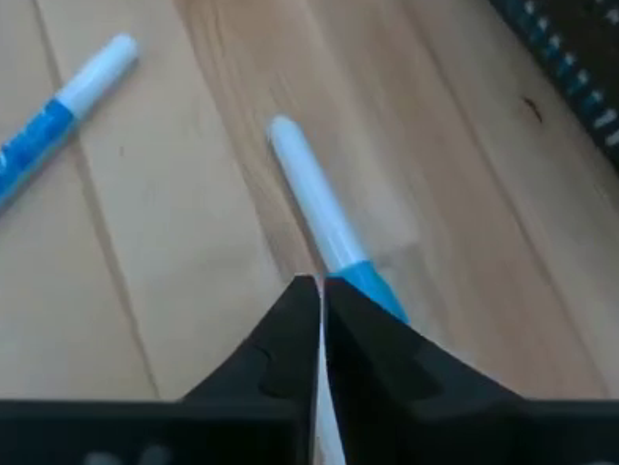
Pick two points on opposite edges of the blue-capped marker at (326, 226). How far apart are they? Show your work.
True size: about 1.1 cm
Edges: (312, 235), (345, 216)
Size in the image = sqrt((345 - 312)^2 + (235 - 216)^2) = 38 px
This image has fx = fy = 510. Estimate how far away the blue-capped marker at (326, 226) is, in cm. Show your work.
Depth = focal length * true size / size in the image = 510 * 1.1 / 38 = 14.8 cm
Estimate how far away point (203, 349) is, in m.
0.14
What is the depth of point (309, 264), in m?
0.15
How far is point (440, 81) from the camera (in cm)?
17.4
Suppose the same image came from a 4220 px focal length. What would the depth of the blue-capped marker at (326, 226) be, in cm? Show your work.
Depth = focal length * true size / size in the image = 4220 * 1.1 / 38 = 122.2 cm
